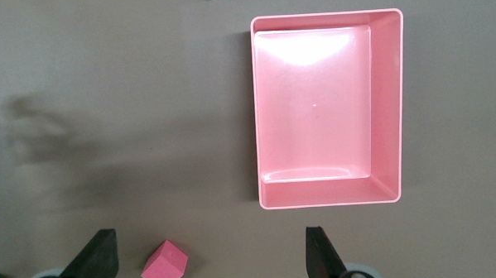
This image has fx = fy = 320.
[request] how much up/down does the arm need to go, in the end effector's frame, to face the pink bin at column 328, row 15 straight on
I need it in centimetres.
[reply] Up: 17.8 cm
